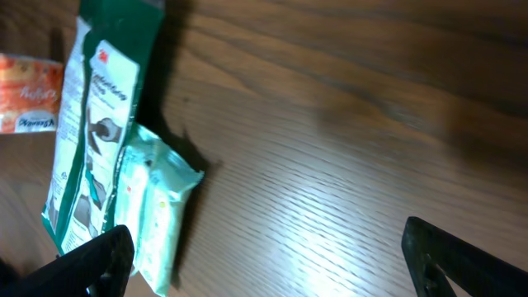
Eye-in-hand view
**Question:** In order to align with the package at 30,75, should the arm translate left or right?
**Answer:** left

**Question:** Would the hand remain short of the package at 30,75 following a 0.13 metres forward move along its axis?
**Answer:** yep

